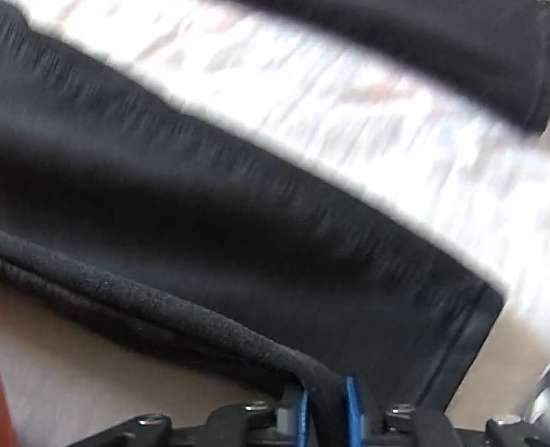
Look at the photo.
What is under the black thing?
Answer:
A pale, patterned surface
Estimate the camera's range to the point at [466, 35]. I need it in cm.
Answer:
Approx. 32.0 centimeters
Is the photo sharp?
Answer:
No, it is rather blurry.
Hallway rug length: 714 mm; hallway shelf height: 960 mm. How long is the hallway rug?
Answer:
The hallway rug is 714 mm long.
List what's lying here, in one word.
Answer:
Clothing
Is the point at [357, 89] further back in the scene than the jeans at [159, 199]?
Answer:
Yep
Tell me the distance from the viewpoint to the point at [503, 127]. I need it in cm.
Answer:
Approx. 31.0 centimeters
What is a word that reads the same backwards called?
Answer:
A palindrome
